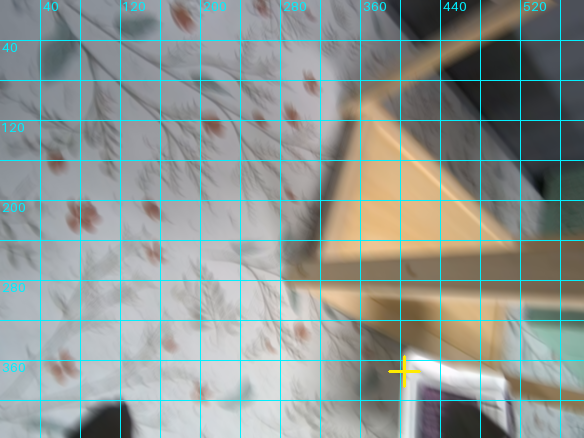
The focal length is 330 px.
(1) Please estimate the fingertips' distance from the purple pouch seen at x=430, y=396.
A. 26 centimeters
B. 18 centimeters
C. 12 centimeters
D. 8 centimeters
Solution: B
